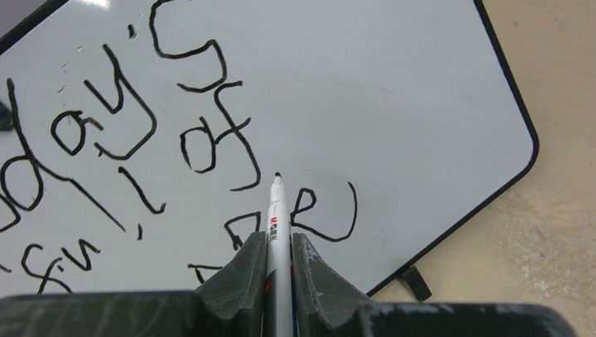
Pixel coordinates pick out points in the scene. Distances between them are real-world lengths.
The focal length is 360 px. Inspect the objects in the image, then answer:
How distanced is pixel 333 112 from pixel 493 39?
12.3 centimetres

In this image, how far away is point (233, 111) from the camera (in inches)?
9.04

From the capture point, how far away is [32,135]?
0.206 meters

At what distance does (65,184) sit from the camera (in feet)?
0.715

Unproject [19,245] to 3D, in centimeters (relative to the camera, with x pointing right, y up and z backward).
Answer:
(-17.8, -4.9, -22.1)

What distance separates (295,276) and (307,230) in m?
0.164

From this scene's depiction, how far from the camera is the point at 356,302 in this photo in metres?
0.079

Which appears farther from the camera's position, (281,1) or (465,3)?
(465,3)

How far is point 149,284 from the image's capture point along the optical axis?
25.1 cm

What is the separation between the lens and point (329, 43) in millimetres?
231

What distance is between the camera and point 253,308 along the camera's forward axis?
0.075 m

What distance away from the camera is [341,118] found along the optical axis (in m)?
0.247

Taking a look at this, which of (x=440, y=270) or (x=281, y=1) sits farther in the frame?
(x=440, y=270)

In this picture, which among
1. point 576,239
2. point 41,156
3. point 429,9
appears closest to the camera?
point 41,156

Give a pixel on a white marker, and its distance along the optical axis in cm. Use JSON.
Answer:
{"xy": [279, 211], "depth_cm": 15.3}

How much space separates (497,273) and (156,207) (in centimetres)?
27.6

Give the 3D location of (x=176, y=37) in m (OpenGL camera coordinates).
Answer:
(-0.071, 0.077, -0.210)

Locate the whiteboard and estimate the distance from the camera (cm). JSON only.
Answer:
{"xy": [392, 76], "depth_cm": 24.6}

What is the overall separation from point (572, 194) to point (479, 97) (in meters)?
0.133
